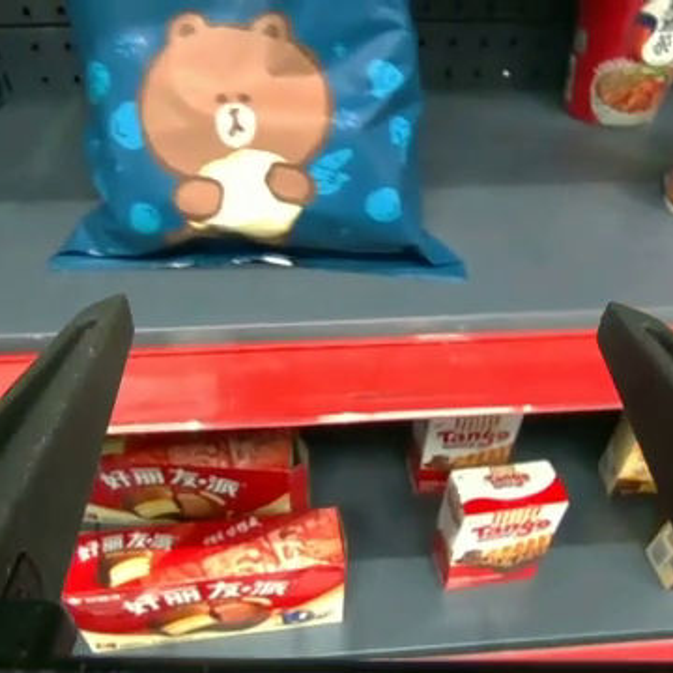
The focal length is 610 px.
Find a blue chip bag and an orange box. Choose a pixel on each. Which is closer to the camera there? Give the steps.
Blue chip bag: at (257, 96), depth ≈ 27.4 cm
Orange box: at (505, 503), depth ≈ 54.7 cm
Comparison: 27.4 < 54.7
Closer to the camera: blue chip bag
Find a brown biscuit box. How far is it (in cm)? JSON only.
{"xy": [193, 580], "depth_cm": 51.2}
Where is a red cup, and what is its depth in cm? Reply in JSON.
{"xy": [634, 36], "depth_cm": 40.9}
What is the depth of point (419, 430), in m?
0.664
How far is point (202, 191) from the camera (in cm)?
28.4
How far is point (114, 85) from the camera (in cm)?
27.6
